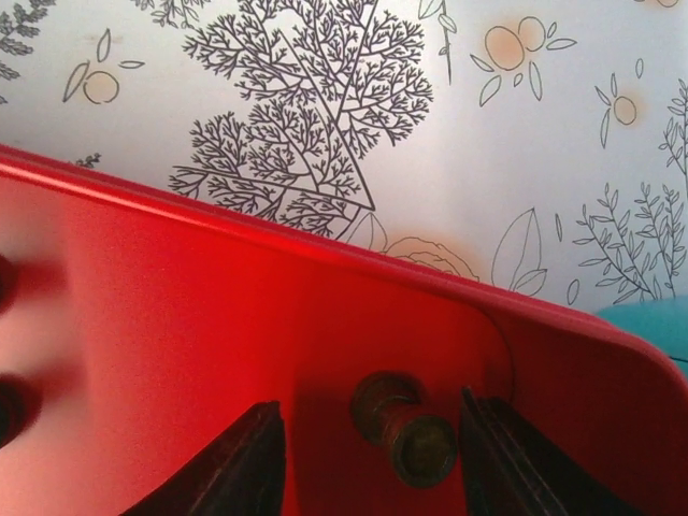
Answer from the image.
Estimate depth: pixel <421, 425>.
Roughly 8.7 cm
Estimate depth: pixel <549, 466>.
Roughly 6.2 cm
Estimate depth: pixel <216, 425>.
Roughly 10.5 cm
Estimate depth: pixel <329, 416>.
Roughly 10.9 cm
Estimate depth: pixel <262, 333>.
Roughly 10.6 cm
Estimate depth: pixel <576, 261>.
Roughly 12.7 cm
